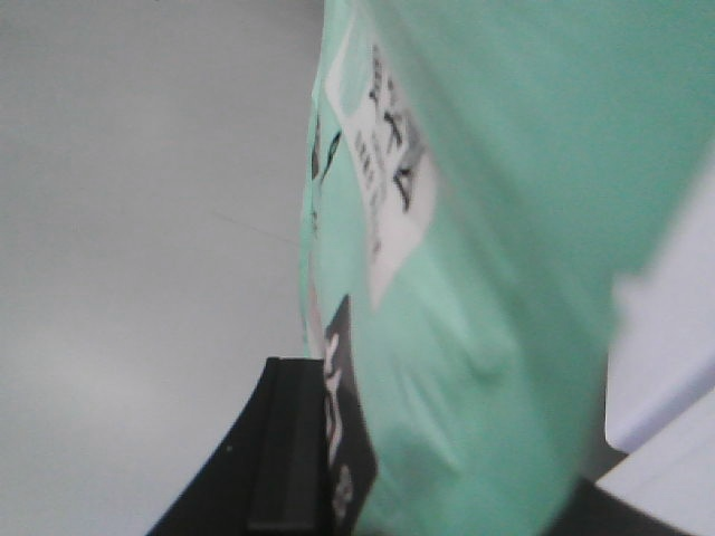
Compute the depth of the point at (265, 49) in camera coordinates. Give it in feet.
6.7
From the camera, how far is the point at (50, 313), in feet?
4.1
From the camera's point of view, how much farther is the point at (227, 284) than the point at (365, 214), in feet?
4.0
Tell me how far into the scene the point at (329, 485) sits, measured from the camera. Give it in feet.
0.3
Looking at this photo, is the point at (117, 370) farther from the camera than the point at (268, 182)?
Nope
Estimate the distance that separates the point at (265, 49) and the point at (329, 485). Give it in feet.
7.0
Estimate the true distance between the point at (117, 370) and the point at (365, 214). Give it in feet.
3.9
